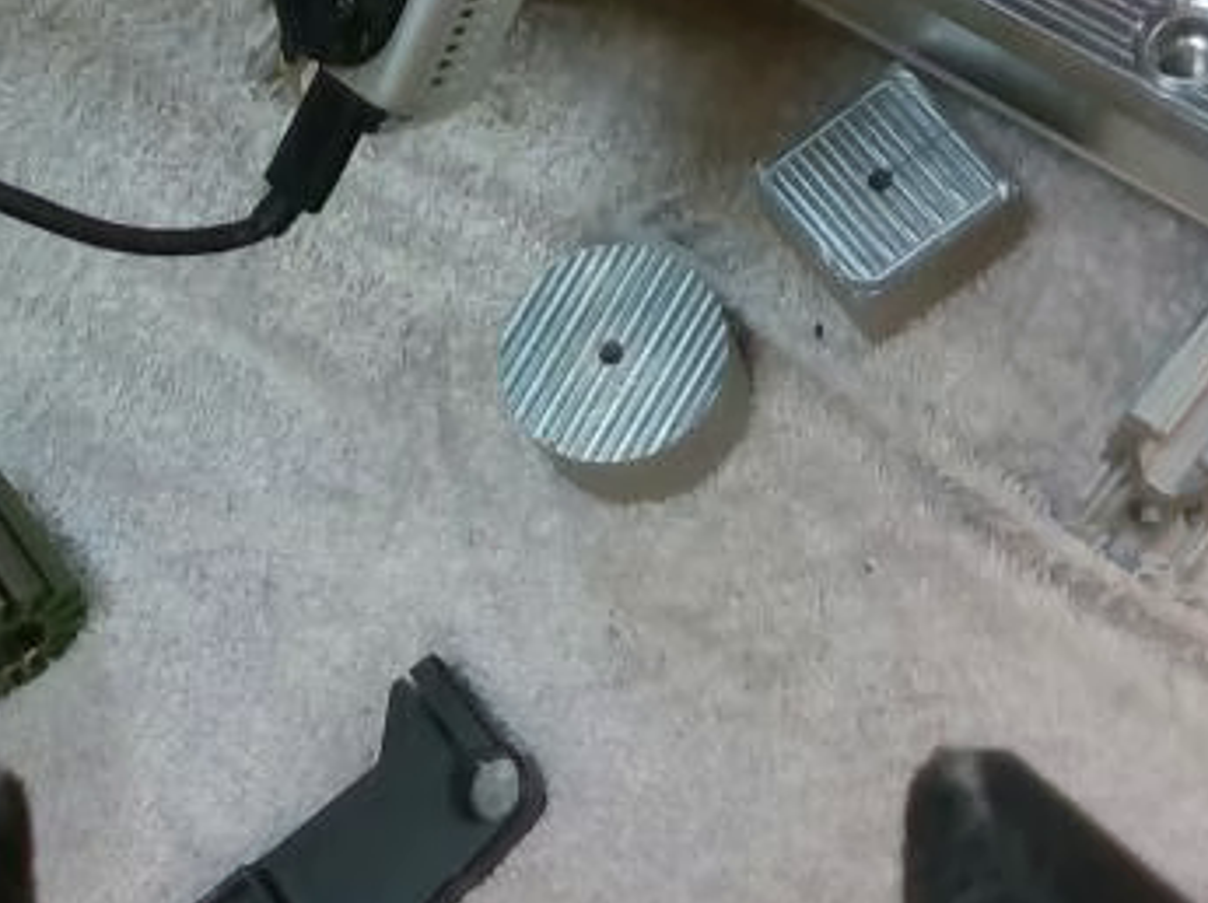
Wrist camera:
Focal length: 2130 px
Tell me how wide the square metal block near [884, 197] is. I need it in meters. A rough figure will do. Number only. 0.04
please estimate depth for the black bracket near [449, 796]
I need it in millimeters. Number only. 444
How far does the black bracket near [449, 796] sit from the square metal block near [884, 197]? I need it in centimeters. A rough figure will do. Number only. 15
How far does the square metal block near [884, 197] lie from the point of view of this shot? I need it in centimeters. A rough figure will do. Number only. 44
